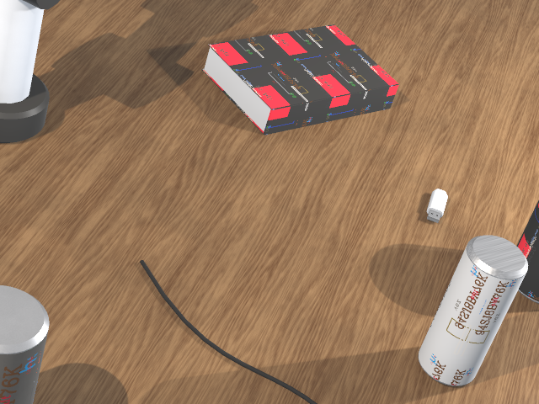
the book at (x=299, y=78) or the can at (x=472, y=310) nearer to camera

The can

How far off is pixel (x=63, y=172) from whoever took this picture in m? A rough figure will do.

1.3 m

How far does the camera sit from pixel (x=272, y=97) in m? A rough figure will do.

1.4 m

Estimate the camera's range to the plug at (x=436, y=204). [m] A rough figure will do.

1.3 m

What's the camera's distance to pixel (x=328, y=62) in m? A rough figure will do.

1.5 m

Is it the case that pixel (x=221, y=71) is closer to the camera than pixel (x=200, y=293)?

No

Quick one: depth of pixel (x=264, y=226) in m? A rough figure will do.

1.3 m

